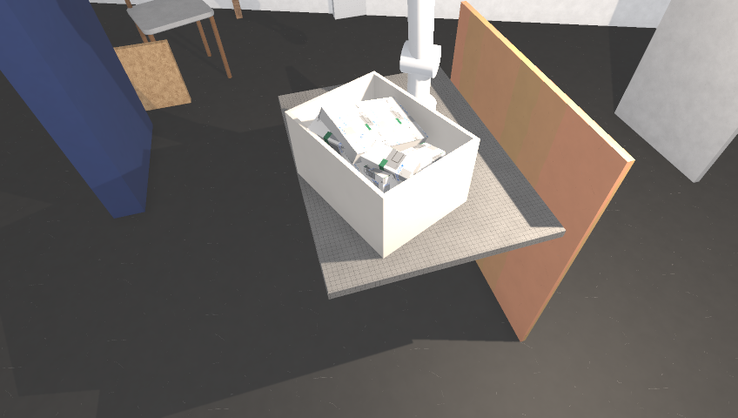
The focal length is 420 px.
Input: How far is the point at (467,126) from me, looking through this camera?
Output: 1369 millimeters
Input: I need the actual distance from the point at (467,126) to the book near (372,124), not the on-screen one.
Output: 461 millimeters
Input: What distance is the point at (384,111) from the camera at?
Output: 1093 millimeters
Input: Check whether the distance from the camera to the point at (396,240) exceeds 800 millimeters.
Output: Yes
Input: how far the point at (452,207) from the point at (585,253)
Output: 1091 millimeters
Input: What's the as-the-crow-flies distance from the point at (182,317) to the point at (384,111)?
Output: 1251 millimeters
